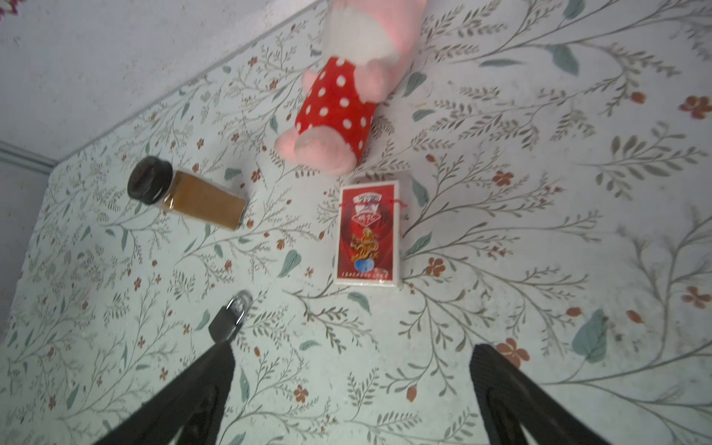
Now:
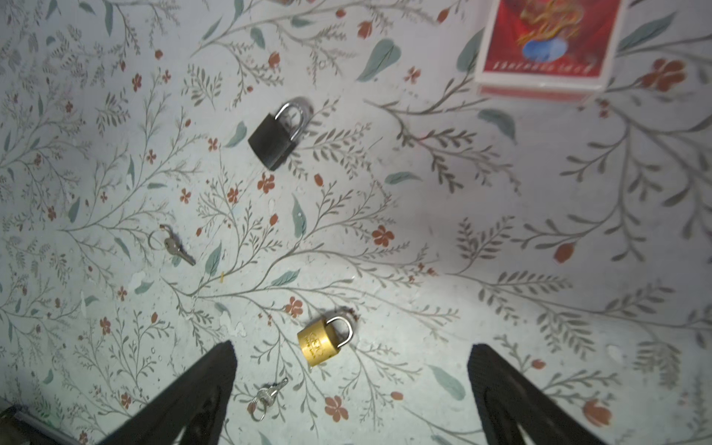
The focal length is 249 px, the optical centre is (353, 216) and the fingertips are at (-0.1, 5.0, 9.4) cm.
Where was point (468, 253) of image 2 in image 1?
[355, 399]
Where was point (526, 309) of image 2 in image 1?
out of view
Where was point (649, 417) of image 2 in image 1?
out of view
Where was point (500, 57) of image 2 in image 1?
[344, 269]
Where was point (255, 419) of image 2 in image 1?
out of view
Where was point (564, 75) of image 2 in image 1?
[376, 279]
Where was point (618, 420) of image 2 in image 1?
out of view
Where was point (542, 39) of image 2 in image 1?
[362, 259]
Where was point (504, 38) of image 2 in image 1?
[344, 258]
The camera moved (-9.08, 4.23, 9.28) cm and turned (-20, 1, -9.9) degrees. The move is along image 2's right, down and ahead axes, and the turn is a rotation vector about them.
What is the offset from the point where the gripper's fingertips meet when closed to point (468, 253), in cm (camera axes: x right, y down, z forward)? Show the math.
Match in image 1: (355, 399)
Lens distortion: small
With the camera's turn undone = (355, 399) rotated by (20, -1, 9.9) degrees = (331, 287)
Shift in x = 331 - 468 = -137 px
Pixels from centre = 331 - 353 = -22 px
Depth = (focal length * move right - pixels from centre * move ahead) / shift = (249 * (-9.08) - (-22) * 9.28) / (-137) = (-2260.92 - (-204.16)) / (-137) = -2056.76 / (-137) = 15.0 cm
Right of the camera = (x - centre x) * depth / focal length = (468 - 353) * 15.0 / 249 = 6.9 cm
Down from the camera = (y - centre y) * depth / focal length = (253 - 216) * 15.0 / 249 = 2.2 cm
Offset = (right, down, depth) - fingertips = (6.9, 2.2, 15.0) - (-0.1, 5.0, 9.4) = (7.0, -2.8, 5.6) cm
Between the fingers? no
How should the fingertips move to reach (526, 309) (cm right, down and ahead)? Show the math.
Match in image 1: out of view, so can't triangulate
Estimated depth: about 14.3 cm
Right of the camera: about 9.9 cm
Down from the camera: about 5.0 cm
Offset = (right, down, depth) - fingertips = (9.9, 5.0, 14.3) - (-0.1, 5.0, 9.4) = (10.0, 0.0, 4.9) cm
Between the fingers? no
